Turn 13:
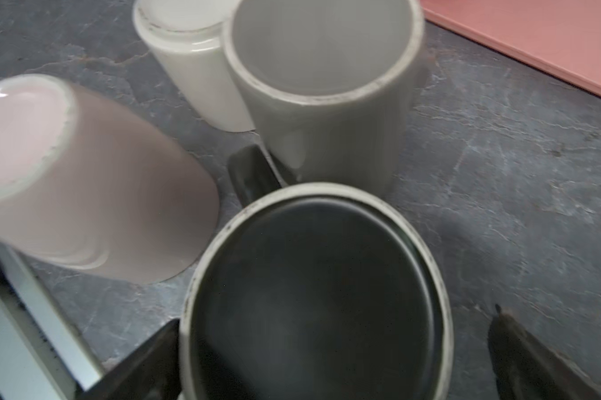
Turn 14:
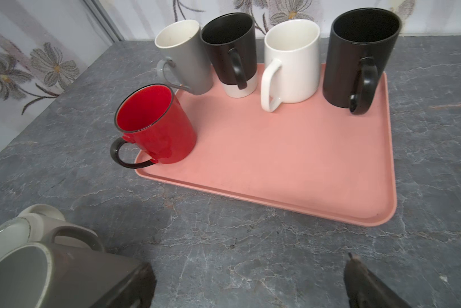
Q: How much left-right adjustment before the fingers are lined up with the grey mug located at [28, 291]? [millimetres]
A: Probably 162 millimeters to the left.
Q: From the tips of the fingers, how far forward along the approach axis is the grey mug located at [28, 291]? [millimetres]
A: The grey mug located at [28, 291]: 27 millimeters.
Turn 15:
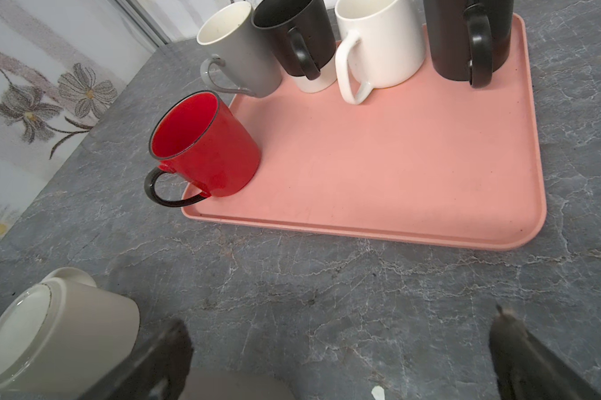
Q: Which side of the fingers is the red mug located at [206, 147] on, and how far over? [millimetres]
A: 128 millimeters to the left.
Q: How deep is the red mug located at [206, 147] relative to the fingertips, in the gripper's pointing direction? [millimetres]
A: Roughly 216 millimeters ahead of the tips.
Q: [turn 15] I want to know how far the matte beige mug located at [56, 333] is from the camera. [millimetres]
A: 247 millimeters from the camera.
